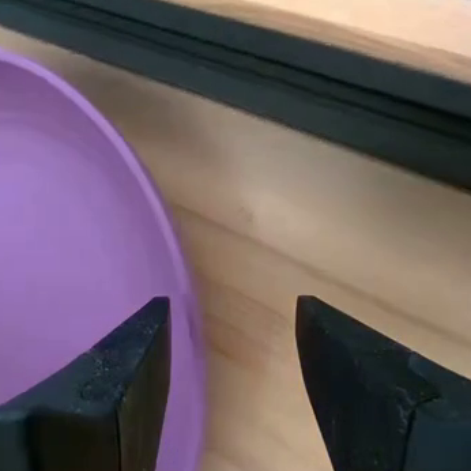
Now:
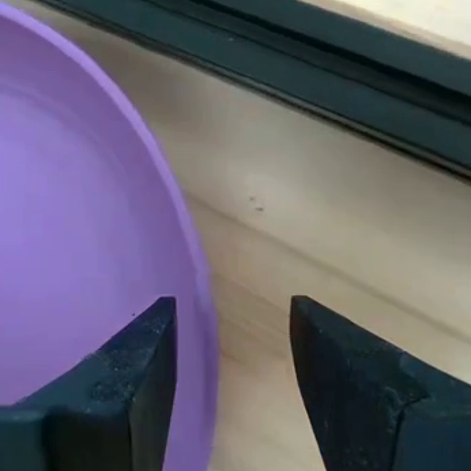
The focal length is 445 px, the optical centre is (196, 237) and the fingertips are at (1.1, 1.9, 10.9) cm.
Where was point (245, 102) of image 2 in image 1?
[240, 123]
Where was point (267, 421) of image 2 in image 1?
[263, 413]
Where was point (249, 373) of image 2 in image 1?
[245, 369]
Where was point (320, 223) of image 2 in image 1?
[306, 228]
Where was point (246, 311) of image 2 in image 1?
[240, 311]
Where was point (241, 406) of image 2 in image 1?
[236, 398]
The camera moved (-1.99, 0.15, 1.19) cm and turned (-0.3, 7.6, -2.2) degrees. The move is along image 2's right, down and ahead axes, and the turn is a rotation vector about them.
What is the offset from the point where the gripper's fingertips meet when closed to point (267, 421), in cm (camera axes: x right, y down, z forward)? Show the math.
In image 1: (263, 413)
Lens distortion: small
Without the rotation = (263, 413) rotated by (0.3, -7.6, 2.2) degrees = (197, 410)
Disparity in x = 197 - 267 = -70 px
Pixels from centre = 197 - 196 = 1 px
Depth = (focal length * move right - pixels from centre * move ahead) / disparity = (445 * (-1.99) - 1 * 1.19) / (-70) = (-885.55 - 1.19) / (-70) = -886.74 / (-70) = 12.7 cm
Right of the camera = (x - centre x) * depth / focal length = (267 - 196) * 12.7 / 445 = 2.0 cm
Down from the camera = (y - centre y) * depth / focal length = (421 - 237) * 12.7 / 445 = 5.3 cm
From the fingertips = (right, down, depth) - fingertips = (2.0, 5.3, 12.7) - (1.1, 1.9, 10.9) = (0.9, 3.4, 1.8) cm
Between the fingers? no
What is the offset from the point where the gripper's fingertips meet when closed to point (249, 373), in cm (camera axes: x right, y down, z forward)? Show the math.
In image 1: (245, 369)
Lens distortion: small
Without the rotation = (245, 369) rotated by (0.3, -7.6, 2.2) degrees = (181, 366)
Disparity in x = 181 - 249 = -68 px
Pixels from centre = 181 - 196 = -15 px
Depth = (focal length * move right - pixels from centre * move ahead) / disparity = (445 * (-1.99) - (-15) * 1.19) / (-68) = (-885.55 - (-17.85)) / (-68) = -867.7 / (-68) = 12.8 cm
Right of the camera = (x - centre x) * depth / focal length = (249 - 196) * 12.8 / 445 = 1.5 cm
Down from the camera = (y - centre y) * depth / focal length = (373 - 237) * 12.8 / 445 = 3.9 cm
From the fingertips = (right, down, depth) - fingertips = (1.5, 3.9, 12.8) - (1.1, 1.9, 10.9) = (0.4, 2.0, 1.9) cm
Between the fingers? no
